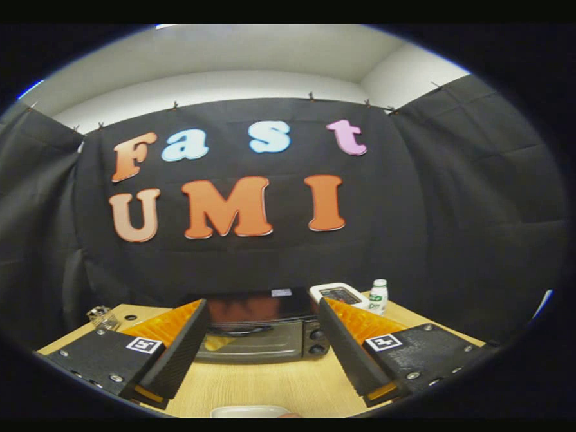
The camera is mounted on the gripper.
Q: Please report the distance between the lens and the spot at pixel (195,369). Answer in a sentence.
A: From the viewpoint of this photo, the spot at pixel (195,369) is 34.1 centimeters away.
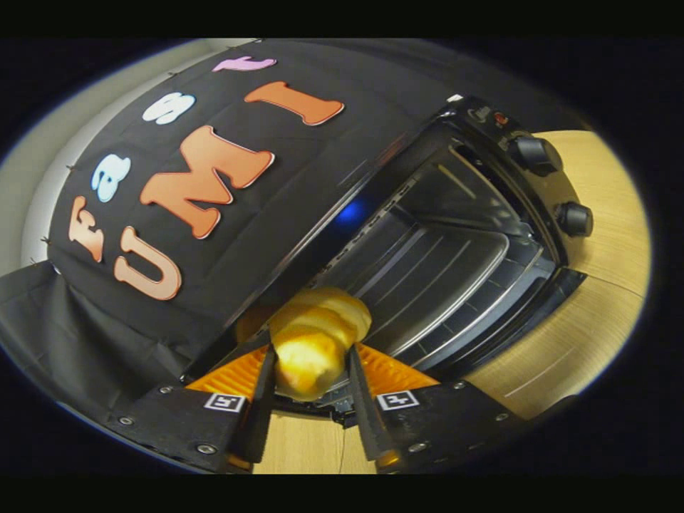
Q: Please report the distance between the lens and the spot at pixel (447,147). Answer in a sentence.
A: From the viewpoint of this photo, the spot at pixel (447,147) is 10.9 centimeters away.
